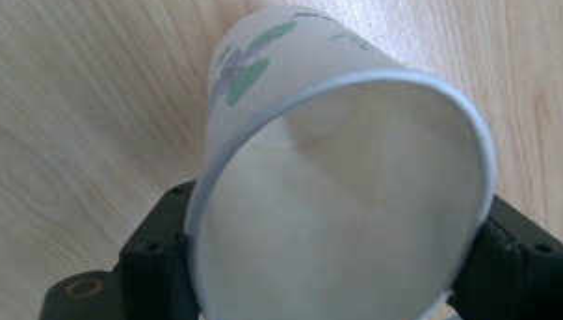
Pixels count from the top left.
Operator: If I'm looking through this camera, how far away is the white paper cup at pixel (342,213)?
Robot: Approximately 115 mm.
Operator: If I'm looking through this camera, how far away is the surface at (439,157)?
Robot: Approximately 84 mm.
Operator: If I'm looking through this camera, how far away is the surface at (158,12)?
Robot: Approximately 159 mm.
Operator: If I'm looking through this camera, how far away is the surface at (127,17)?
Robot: Approximately 158 mm.
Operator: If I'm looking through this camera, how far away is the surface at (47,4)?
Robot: Approximately 152 mm.
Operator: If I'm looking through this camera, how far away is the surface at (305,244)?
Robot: Approximately 106 mm.
